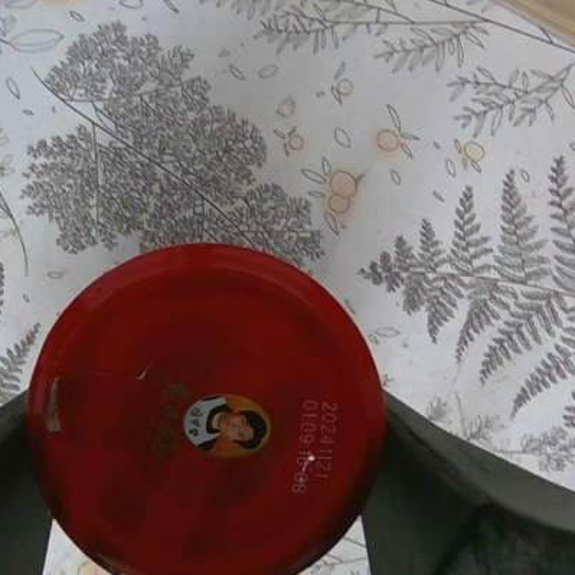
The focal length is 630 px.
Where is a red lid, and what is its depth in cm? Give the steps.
Location: (206, 420)
Opposite edges: (35, 459), (380, 382)
Apparent size = sqrt((380 - 35)**2 + (459 - 382)**2) = 353 px
Actual size ~ 6.4 cm
Distance from the camera = focal length * actual size / apparent size = 630 * 6.4 / 353 = 11.4 cm
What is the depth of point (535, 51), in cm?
23.9
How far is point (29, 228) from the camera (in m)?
0.25
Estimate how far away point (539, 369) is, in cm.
24.4
